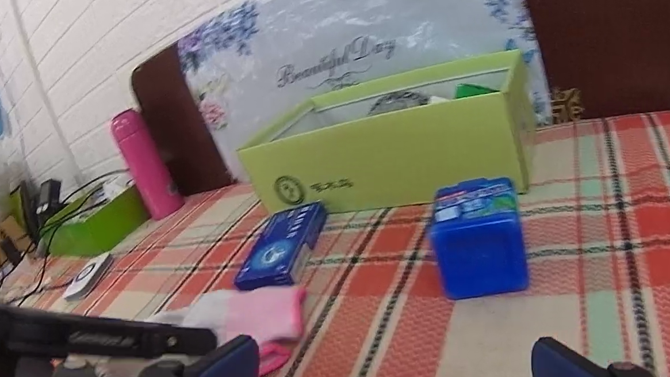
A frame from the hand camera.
Is the green tray @ (99, 219) to the left or right of the blue tub @ (479, 236) in the image?
A: left
B: right
Answer: A
Does moving the green tray @ (99, 219) to where the blue tub @ (479, 236) is mean moving it farther from the camera or closer to the camera?
A: farther
B: closer
Answer: B
Estimate the width of the blue tub @ (479, 236): is it above 4 cm?
A: Yes
B: No
Answer: A
